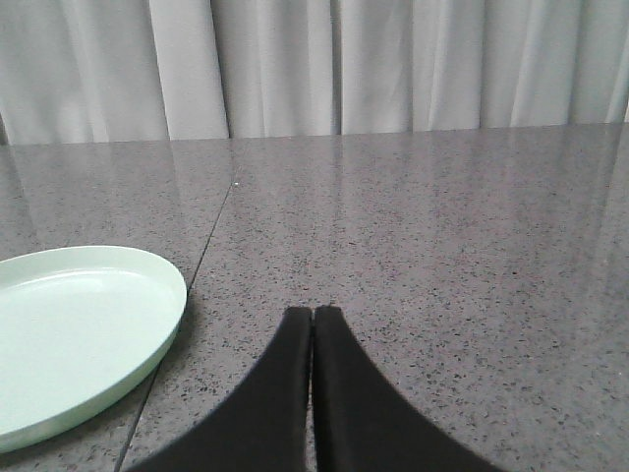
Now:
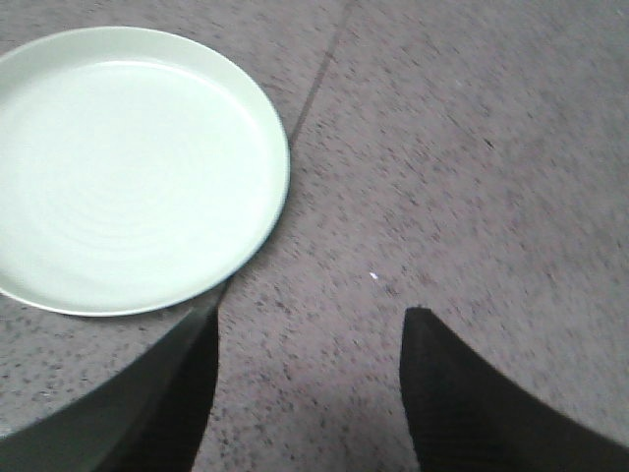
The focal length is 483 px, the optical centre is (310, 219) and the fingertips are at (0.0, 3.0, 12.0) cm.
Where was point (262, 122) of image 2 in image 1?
[167, 282]
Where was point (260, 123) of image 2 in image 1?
[166, 283]
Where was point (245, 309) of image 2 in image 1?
[169, 403]
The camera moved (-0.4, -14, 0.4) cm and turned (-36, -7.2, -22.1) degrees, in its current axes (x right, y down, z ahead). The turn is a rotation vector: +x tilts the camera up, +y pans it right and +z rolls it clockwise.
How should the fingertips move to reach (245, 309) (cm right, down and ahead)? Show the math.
In image 1: (169, 403)
Lens distortion: small
Without the rotation = (169, 403) rotated by (36, 7.2, 22.1) degrees = (236, 41)
Shift in y = 41 − 309 = -268 px
Pixels from centre = 41 − 219 = -178 px
Depth = (focal length × move down − pixels from centre × move ahead) / shift = (483 × (-14) − (-178) × 0.4) / (-268) = (-6762 − (-71.2)) / (-268) = -6690.8 / (-268) = 25.0 cm
Right of the camera = (x − centre x) × depth / focal length = (245 − 310) × 25.0 / 483 = -3.4 cm
Down from the camera = (y − centre y) × depth / focal length = (309 − 219) × 25.0 / 483 = 4.7 cm
Offset = (right, down, depth) − fingertips = (-3.4, 4.7, 25.0) − (0.0, 3.0, 12.0) = (-3.4, 1.7, 13.0) cm
Between the fingers? no
